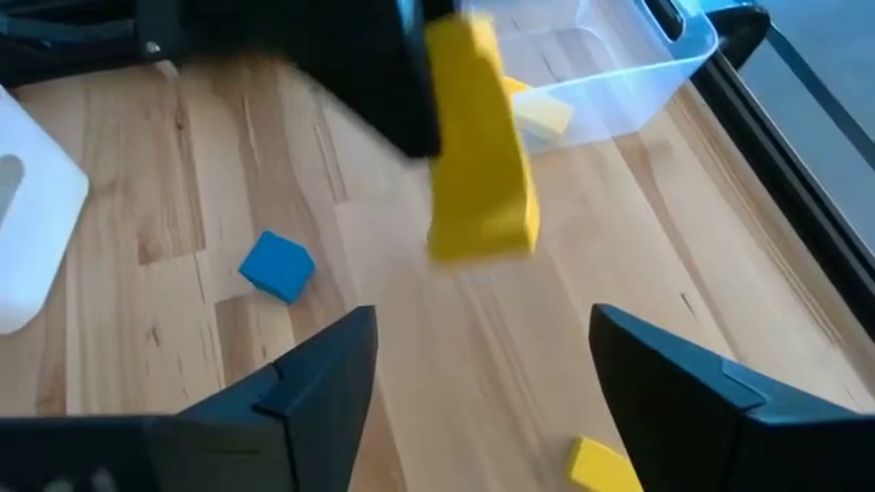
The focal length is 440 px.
To reach where the yellow block near (466, 53) sits, must the blue block near (278, 267) move closer to the camera or farther from the camera? Answer: Closer.
For a robot that picked up the yellow block near (466, 53), which way would it carry it to reach the blue block near (278, 267), left or right in the frame? Answer: Left.
To put the yellow block near (466, 53) at the blue block near (278, 267), which way in the frame must it move? Answer with up or down. Answer: Down.
